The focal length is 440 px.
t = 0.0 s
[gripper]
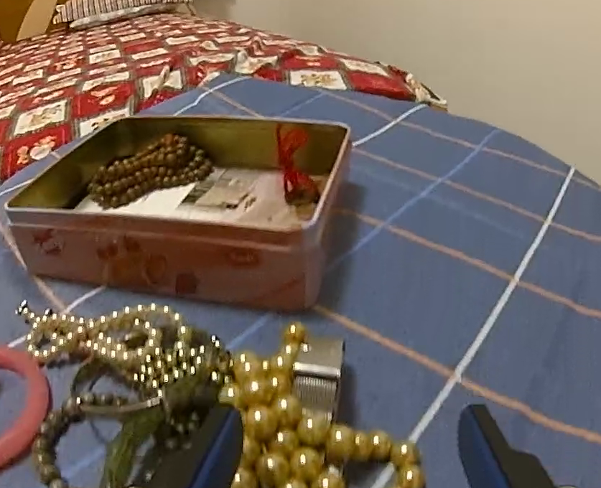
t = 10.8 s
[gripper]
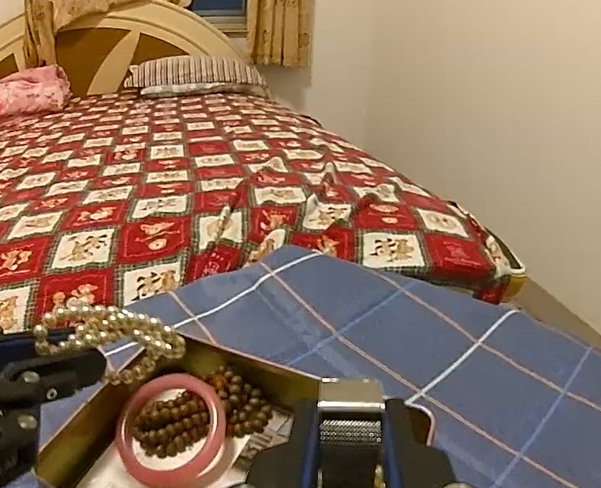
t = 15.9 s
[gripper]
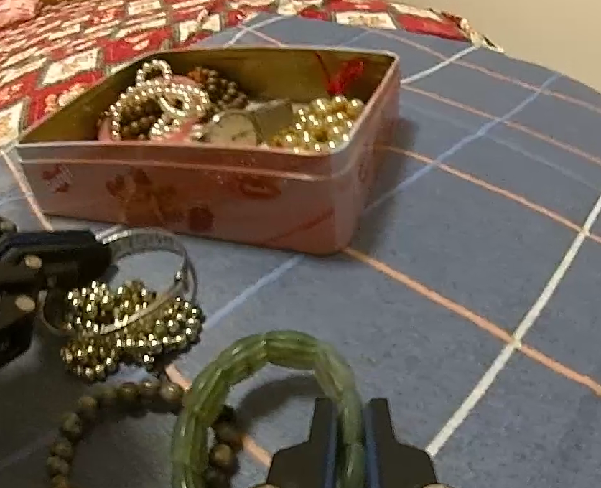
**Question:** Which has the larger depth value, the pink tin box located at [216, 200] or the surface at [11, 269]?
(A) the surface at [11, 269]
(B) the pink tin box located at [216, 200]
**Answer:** B

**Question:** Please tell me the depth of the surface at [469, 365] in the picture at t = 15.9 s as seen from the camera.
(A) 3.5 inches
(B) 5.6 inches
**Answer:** B

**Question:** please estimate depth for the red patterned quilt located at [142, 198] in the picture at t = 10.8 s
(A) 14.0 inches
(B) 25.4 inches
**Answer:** B

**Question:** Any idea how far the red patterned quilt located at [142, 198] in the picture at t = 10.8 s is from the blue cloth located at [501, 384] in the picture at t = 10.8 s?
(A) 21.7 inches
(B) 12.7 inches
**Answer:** A

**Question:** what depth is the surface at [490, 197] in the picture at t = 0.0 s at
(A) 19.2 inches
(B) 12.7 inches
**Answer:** B

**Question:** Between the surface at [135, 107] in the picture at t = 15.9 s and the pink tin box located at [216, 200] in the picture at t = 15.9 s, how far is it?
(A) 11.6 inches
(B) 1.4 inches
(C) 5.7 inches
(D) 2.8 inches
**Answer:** C

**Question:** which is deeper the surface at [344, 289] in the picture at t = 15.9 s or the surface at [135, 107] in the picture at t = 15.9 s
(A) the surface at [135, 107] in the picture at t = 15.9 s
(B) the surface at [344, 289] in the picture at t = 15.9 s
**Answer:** A

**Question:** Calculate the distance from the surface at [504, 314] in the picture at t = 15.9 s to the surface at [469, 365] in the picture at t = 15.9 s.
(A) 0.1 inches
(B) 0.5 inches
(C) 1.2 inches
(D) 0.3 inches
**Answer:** C

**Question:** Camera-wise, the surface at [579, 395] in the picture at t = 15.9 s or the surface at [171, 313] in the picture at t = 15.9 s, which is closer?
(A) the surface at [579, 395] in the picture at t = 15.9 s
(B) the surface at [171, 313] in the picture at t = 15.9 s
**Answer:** A

